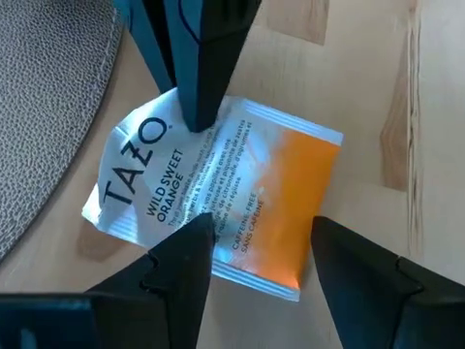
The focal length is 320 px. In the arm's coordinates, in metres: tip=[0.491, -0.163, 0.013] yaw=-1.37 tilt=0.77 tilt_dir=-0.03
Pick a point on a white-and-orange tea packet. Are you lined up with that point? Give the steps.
White-and-orange tea packet: pixel (218, 199)
Spot straight below the gripper: (268, 232)
Gap right in the picture ≈ -0.018 m
Gap up in the picture ≈ 0.010 m
Picture right, in the arm's axes = (cos(yaw), sin(yaw)) = (cos(-1.37), sin(-1.37)) = (0.199, -0.980)
Picture up, in the arm's axes = (-sin(yaw), cos(yaw)) = (0.980, 0.199)
Move = gap right · picture right + gap up · picture up = -0.018 · (0.199, -0.980) + 0.010 · (0.980, 0.199) = (0.006, 0.020) m
Target = tip + move = (0.491, -0.163) + (0.006, 0.020) = (0.497, -0.143) m
Distance to move = √(0.006² + 0.020²) = 0.021 m
Lined up (within 0.02 m)? 0.021 ≥ 0.02, so no
